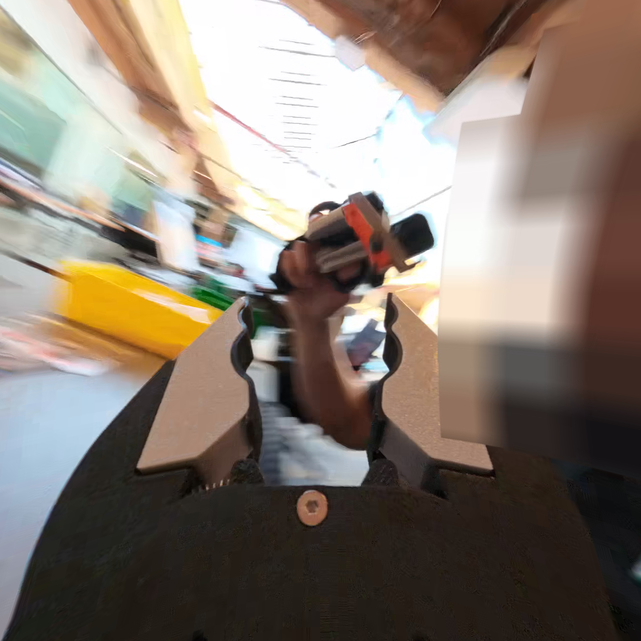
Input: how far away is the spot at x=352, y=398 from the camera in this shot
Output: Along the camera's viewing axis, the spot at x=352, y=398 is 42.3 cm out.
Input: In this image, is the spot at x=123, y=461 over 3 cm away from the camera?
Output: yes
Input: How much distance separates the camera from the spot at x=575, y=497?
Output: The spot at x=575, y=497 sits 20.0 cm from the camera.
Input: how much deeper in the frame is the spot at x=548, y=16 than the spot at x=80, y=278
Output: The distance from the camera to the spot at x=548, y=16 minus the distance to the spot at x=80, y=278 comes out to 113.2 cm.
